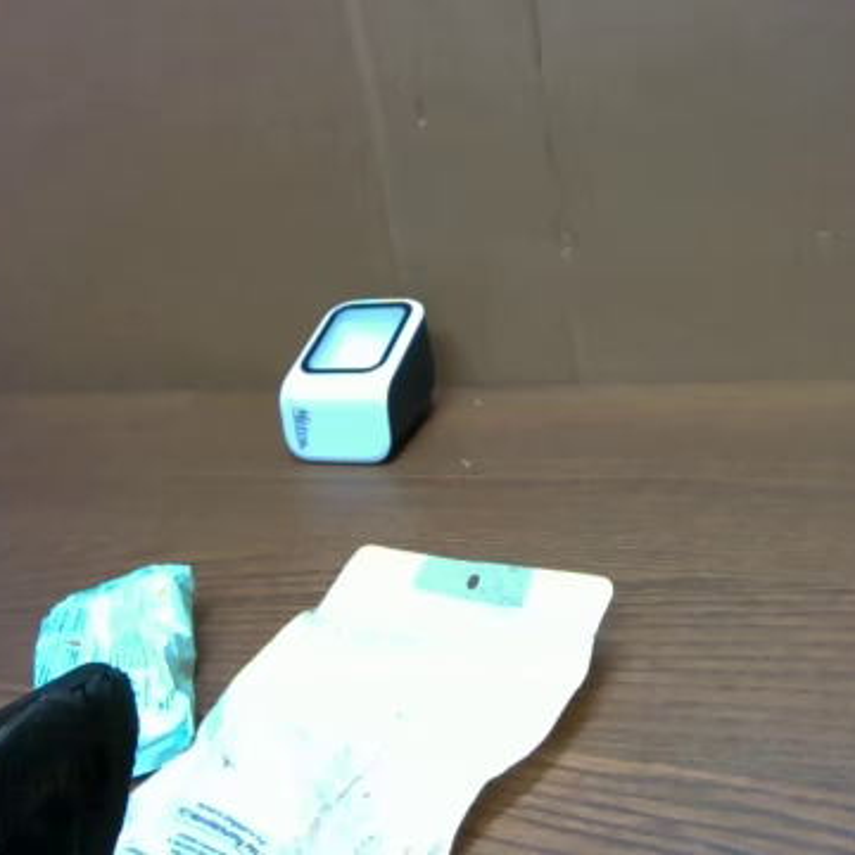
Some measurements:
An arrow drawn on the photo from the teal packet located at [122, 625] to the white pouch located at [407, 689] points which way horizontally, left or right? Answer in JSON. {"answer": "right"}
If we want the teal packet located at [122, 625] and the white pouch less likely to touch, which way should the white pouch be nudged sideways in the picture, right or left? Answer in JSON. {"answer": "right"}
